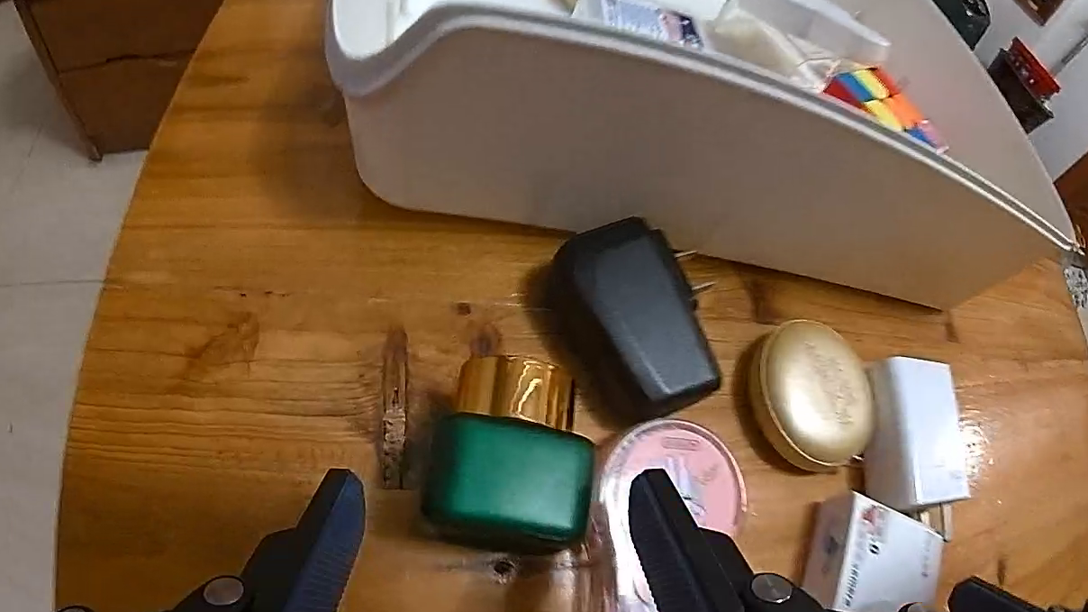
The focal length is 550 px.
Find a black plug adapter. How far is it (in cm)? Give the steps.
Location: (622, 296)
Edges: (593, 230), (671, 412)
Apparent size = √((671 − 593)² + (412 − 230)²) = 198 px
True size ≈ 5.6 cm
Distance = focal length × true size ÷ apparent size = 550 × 5.6 ÷ 198 = 15.6 cm
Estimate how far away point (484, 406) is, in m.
0.127
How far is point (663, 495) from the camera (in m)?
0.100
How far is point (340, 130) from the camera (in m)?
0.186
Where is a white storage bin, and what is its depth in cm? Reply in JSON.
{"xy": [487, 105], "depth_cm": 12.4}
